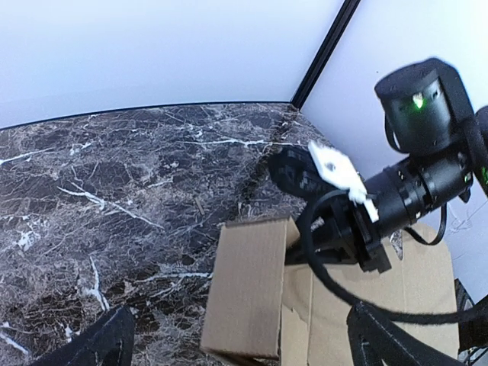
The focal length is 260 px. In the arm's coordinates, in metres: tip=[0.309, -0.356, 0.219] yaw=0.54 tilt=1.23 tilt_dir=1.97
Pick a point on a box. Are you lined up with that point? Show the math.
Box: at (270, 310)
Where the gripper would land if it went straight down: (176, 364)
Gap right in the picture ≈ 0.045 m
Gap up in the picture ≈ 0.029 m
Picture right, in the arm's axes = (cos(yaw), sin(yaw)) = (cos(0.54), sin(0.54)) = (0.858, 0.514)
Picture up, in the arm's axes = (-sin(yaw), cos(yaw)) = (-0.514, 0.858)
Move = gap right * picture right + gap up * picture up = 0.045 * (0.858, 0.514) + 0.029 * (-0.514, 0.858) = (0.024, 0.048) m
Target = tip + move = (0.309, -0.356) + (0.024, 0.048) = (0.333, -0.308) m
Length of the move = sqrt(0.024^2 + 0.048^2) = 0.054 m
Lined up (within 0.02 m)? 0.054 >= 0.02, so no
